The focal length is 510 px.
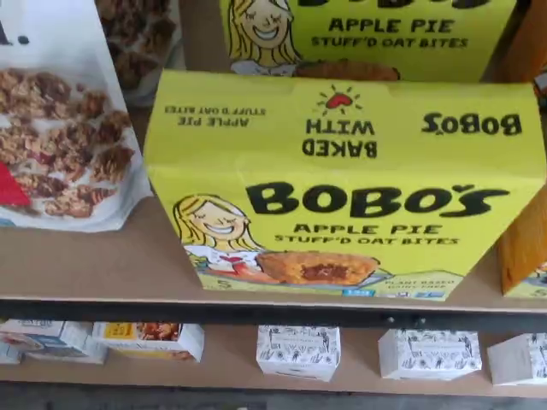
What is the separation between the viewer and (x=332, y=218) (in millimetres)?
226

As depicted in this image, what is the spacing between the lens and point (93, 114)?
0.28 meters

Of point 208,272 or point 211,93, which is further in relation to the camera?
point 208,272

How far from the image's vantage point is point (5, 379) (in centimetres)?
97.0

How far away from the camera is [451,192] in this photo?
20.4 centimetres

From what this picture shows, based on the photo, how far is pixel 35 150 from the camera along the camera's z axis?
280 millimetres

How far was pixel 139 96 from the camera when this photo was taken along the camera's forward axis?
1.255 ft

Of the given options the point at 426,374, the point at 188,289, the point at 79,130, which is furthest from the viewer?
the point at 426,374

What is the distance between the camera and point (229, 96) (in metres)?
0.21

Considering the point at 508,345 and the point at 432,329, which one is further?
the point at 508,345

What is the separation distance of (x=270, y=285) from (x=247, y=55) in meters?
0.14

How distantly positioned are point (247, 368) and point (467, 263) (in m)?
0.75

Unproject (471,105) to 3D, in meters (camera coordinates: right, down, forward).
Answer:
(0.075, -0.043, 0.203)

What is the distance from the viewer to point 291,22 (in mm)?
285

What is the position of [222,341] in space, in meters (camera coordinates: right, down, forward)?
(-0.110, 0.240, 0.976)

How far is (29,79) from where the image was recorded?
247mm

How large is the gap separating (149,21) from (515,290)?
28.9cm

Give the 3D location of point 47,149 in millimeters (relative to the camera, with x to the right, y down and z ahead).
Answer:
(-126, -35, 281)

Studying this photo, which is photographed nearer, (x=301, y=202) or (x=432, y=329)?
(x=301, y=202)

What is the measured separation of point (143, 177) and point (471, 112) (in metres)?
0.22

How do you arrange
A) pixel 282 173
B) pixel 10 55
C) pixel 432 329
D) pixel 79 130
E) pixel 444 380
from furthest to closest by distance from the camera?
pixel 444 380 > pixel 432 329 > pixel 79 130 > pixel 10 55 > pixel 282 173

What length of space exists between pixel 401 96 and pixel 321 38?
0.345 feet

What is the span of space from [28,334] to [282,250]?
674mm
